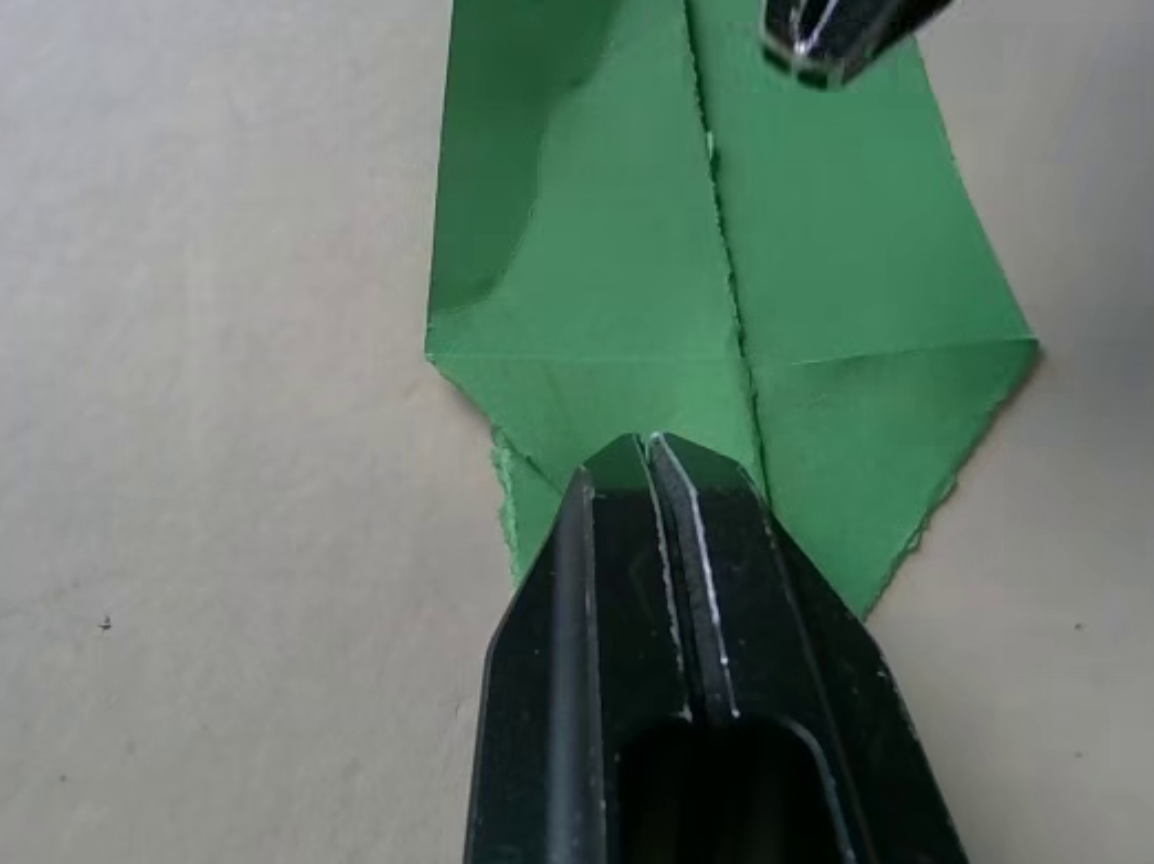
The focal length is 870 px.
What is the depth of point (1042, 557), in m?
0.099
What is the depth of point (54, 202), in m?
0.121
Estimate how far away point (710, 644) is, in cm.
6.2
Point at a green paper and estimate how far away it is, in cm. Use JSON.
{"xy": [827, 332], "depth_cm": 11.4}
